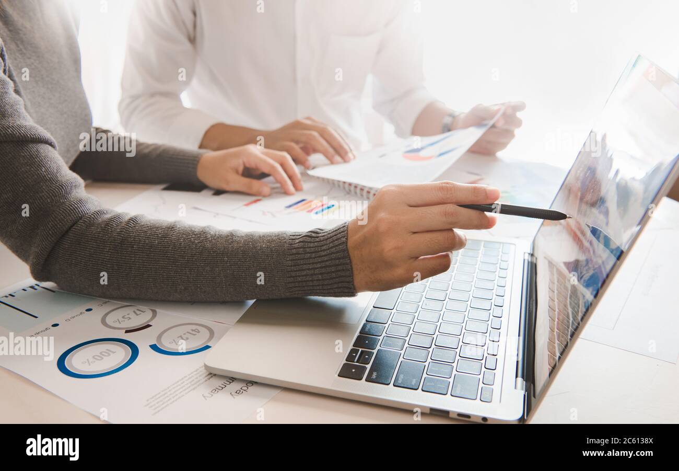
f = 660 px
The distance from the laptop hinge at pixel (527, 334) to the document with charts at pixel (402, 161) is 38.3 cm.
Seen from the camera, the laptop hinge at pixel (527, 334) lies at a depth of 49.2 cm.
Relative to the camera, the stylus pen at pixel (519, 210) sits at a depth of 48.7 cm.
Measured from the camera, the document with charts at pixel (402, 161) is 83.1 cm away.
